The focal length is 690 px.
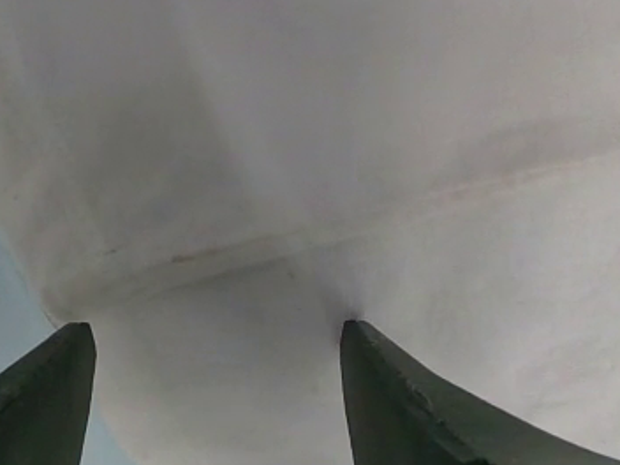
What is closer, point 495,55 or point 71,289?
point 495,55

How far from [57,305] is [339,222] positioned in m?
0.074

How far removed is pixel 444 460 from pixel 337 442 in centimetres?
8.8

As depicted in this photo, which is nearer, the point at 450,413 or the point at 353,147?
the point at 450,413

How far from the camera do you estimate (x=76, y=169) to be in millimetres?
142

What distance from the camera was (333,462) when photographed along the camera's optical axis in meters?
0.172

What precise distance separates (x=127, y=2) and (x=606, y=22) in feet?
0.262

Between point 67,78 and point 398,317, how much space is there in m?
0.083

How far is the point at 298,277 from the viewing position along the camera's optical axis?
0.481 ft

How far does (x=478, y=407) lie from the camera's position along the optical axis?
9.9cm

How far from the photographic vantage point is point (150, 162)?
0.454 feet

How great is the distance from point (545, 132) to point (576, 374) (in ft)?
0.176

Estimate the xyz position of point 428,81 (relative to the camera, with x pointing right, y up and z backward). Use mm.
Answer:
(20, 26, -123)

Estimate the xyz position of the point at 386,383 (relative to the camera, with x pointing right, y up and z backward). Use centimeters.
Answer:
(1.2, -2.5, -11.4)

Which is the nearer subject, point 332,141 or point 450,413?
point 450,413

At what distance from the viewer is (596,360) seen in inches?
5.70

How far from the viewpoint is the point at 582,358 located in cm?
14.5

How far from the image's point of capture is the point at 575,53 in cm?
11.7

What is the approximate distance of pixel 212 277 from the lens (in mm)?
150

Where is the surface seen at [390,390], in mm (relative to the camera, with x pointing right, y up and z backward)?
(13, -25, -112)

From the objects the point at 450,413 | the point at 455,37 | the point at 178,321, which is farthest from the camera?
the point at 178,321

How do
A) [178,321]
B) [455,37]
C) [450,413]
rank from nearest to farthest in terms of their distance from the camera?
[450,413]
[455,37]
[178,321]

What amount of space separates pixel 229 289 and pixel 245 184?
0.026 m
